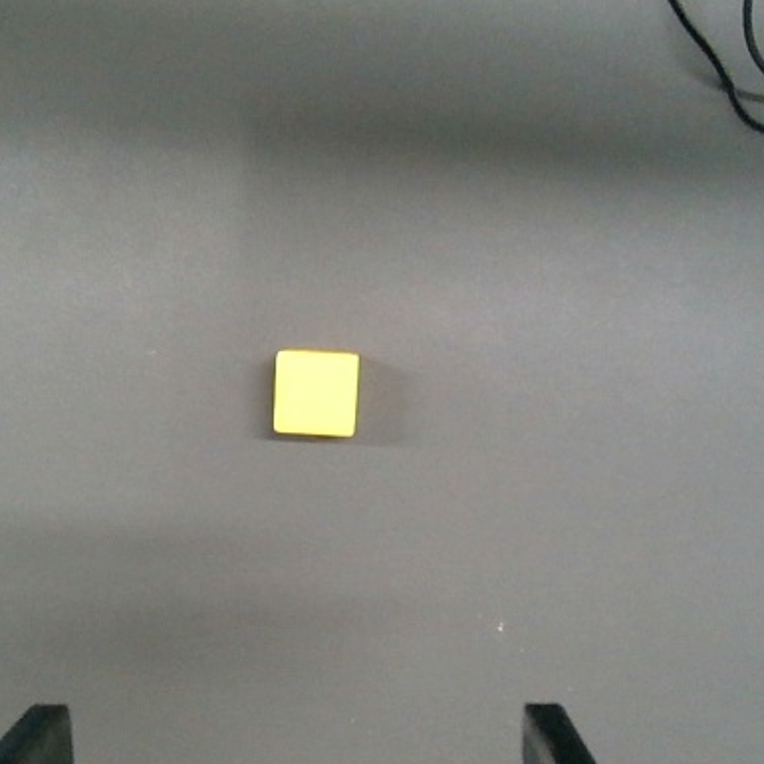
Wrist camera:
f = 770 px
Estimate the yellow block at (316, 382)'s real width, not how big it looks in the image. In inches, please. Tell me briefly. 2.0 in
